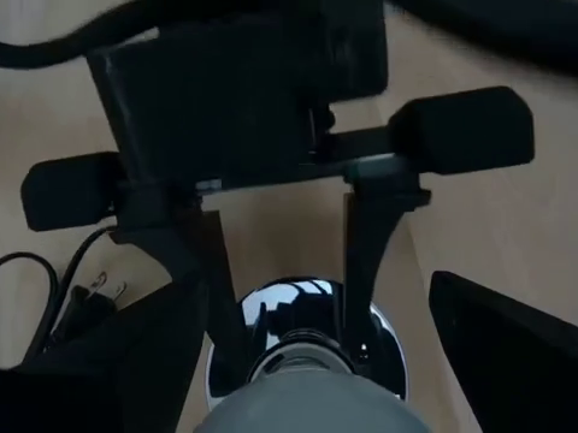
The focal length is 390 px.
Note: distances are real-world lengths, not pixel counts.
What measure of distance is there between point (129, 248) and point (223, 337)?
0.098 m

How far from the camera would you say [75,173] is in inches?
5.58

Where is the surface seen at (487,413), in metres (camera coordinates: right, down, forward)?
(0.041, 0.040, 0.079)

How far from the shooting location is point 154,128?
3.49 inches

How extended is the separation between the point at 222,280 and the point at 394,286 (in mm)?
98

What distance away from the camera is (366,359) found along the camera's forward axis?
19.6cm

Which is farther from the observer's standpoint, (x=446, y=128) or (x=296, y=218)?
(x=296, y=218)

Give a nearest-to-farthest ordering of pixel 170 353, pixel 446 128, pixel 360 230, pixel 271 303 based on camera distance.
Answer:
pixel 170 353
pixel 446 128
pixel 360 230
pixel 271 303

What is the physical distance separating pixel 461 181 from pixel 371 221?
0.112m

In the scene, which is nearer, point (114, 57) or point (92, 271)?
point (114, 57)

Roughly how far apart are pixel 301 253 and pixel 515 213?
12.3cm

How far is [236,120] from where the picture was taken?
0.087 m

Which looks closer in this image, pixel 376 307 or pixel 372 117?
pixel 376 307

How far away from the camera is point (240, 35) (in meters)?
0.081

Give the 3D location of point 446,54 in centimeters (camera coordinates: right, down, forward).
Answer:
(10.1, -10.4, 25.1)

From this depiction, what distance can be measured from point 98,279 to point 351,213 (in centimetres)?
16.5

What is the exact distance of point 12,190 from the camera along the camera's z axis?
24.9cm

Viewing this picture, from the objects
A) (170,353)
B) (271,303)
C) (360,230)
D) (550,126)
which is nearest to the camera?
(170,353)

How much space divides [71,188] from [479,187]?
8.21 inches

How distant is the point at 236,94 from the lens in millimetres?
85

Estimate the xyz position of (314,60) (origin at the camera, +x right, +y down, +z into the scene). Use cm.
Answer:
(0.6, -3.4, 8.4)

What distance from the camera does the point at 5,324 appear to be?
0.226 metres

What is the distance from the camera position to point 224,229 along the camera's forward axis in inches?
9.10
